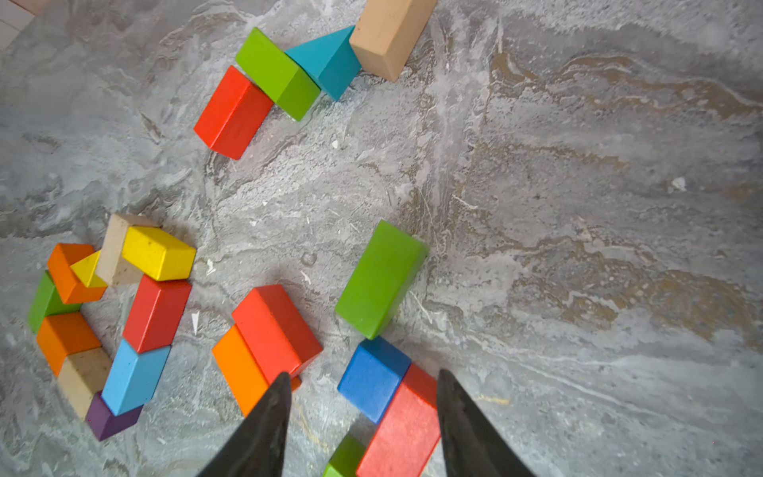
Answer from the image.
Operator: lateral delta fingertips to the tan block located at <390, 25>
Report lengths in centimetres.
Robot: right: 1.4 centimetres
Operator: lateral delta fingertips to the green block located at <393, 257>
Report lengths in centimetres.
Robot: right: 1.5 centimetres
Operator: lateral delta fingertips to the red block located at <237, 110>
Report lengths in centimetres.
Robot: left: 10.4 centimetres
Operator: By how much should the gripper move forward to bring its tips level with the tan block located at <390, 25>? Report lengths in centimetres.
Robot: 13.9 centimetres
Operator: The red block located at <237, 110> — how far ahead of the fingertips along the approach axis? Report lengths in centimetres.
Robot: 16.6 centimetres
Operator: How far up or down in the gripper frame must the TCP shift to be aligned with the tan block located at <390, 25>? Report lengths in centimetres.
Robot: up: 12.3 centimetres
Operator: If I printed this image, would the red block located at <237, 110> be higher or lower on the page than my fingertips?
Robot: higher
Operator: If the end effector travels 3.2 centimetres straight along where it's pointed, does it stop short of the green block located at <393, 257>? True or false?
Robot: true
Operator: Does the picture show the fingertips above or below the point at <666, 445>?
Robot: above
